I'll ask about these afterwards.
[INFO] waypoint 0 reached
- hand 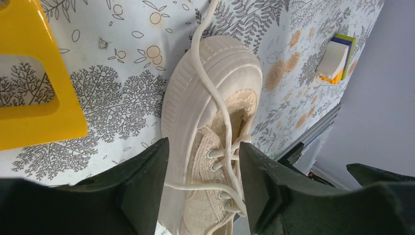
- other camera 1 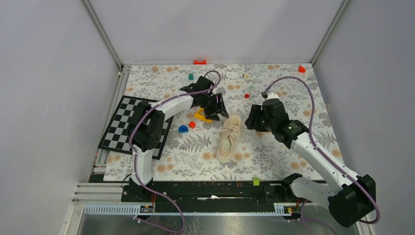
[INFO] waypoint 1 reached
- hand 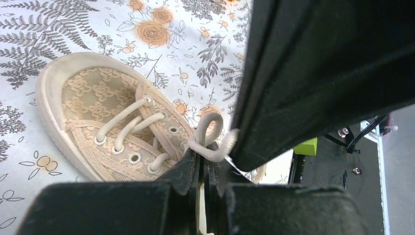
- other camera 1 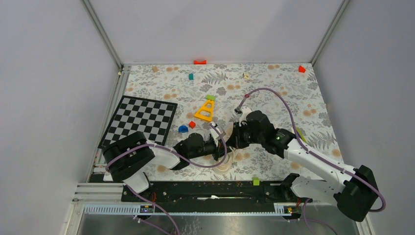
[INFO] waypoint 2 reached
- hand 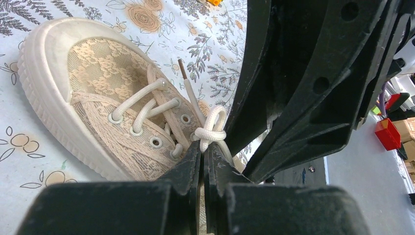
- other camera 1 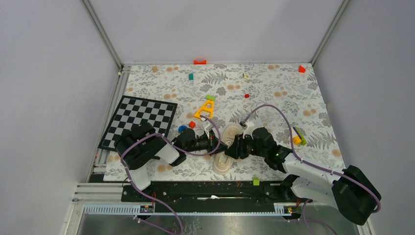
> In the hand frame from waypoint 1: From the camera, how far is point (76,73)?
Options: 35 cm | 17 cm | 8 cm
17 cm
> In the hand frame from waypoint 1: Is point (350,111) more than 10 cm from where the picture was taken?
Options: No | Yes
No
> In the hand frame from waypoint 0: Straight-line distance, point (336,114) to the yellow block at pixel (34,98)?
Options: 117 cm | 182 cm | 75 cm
75 cm
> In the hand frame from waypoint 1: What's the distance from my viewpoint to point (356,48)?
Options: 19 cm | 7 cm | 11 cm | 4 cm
7 cm
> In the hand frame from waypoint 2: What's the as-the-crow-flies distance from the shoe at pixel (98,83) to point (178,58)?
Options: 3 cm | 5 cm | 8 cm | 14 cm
14 cm
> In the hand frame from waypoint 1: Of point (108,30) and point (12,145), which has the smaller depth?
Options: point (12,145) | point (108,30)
point (12,145)
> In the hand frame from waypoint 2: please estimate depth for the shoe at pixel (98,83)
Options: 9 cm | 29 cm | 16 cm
16 cm
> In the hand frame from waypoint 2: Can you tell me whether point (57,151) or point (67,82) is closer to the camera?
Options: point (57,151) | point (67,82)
point (67,82)
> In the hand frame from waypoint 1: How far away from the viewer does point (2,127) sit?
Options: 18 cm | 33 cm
18 cm
